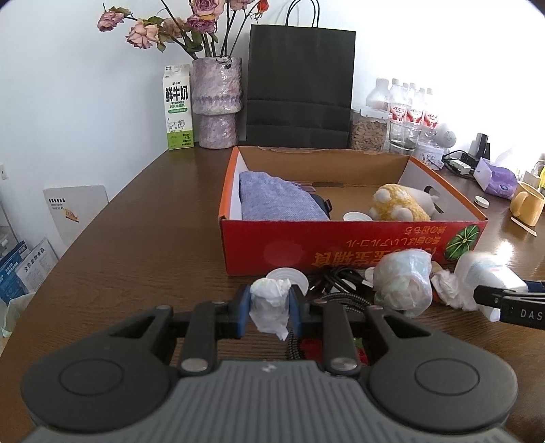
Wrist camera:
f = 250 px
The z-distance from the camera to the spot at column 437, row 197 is 13.2 inches.
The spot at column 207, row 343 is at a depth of 2.7 inches.
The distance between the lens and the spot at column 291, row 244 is 9.2 inches.
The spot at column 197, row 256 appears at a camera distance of 11.5 inches.
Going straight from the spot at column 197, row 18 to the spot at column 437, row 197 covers 21.9 inches.
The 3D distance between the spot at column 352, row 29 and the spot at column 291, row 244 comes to 26.2 inches.
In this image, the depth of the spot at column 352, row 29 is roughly 20.4 inches.
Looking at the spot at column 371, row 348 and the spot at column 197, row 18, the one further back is the spot at column 197, row 18.
